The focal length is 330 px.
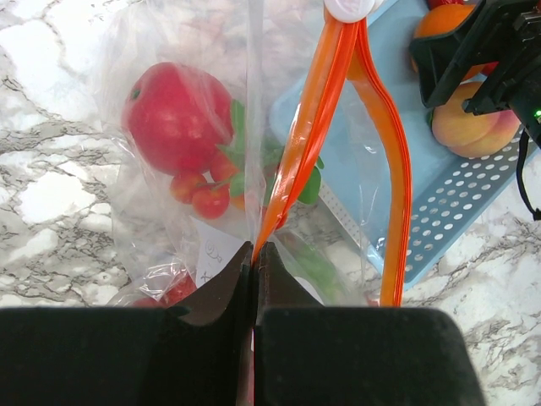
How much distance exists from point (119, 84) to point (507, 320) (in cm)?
57.8

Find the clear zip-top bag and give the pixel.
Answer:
[151,228]

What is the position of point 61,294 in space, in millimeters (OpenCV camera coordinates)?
(-189, 78, 292)

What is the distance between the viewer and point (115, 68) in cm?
28.2

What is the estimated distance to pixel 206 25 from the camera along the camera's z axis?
30.0cm

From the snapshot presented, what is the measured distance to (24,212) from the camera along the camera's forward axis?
275mm

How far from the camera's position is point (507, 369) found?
1.609 ft

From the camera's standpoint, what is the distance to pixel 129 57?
284mm

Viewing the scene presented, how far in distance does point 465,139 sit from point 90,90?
0.362 meters

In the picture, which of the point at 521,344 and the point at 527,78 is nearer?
the point at 527,78

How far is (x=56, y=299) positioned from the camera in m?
0.291

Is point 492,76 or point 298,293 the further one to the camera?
point 492,76

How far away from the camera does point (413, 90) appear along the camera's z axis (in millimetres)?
371

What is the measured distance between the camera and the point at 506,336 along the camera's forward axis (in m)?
0.480

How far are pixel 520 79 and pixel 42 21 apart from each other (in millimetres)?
371

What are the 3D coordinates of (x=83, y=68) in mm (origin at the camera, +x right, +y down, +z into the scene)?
(-160, -116, 275)

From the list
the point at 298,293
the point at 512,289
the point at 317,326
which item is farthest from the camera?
the point at 512,289

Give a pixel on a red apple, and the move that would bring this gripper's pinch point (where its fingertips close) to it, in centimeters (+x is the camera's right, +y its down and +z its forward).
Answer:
(177, 118), offset (-5.8, -7.8, 7.5)

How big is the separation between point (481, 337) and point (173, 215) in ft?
1.490
